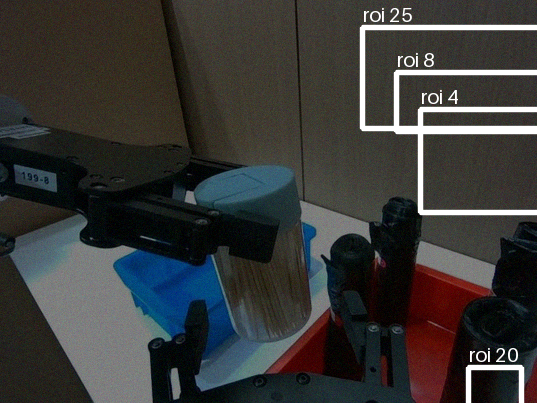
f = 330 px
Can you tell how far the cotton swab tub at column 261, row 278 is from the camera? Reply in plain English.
Somewhere near 6.0 inches.
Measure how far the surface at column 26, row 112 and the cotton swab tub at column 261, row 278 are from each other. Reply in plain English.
I get 6.2 inches.
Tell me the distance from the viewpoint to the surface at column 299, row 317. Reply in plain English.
Roughly 6.6 inches from the viewpoint.
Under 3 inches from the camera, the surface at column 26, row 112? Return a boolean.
False
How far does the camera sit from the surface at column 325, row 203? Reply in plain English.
Depth: 26.9 inches.
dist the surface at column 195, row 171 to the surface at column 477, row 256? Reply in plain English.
Roughly 19.3 inches.
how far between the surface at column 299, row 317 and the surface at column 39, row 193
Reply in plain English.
About 5.4 inches, straight-line.
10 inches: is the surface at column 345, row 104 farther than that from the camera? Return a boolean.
True
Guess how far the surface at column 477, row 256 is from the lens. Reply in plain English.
The camera is 19.9 inches from the surface at column 477, row 256.
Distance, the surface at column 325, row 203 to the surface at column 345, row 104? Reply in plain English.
Straight line: 8.1 inches.
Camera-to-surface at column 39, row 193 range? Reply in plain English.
Its depth is about 5.9 inches.
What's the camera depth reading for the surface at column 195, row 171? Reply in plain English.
The camera is 7.6 inches from the surface at column 195, row 171.
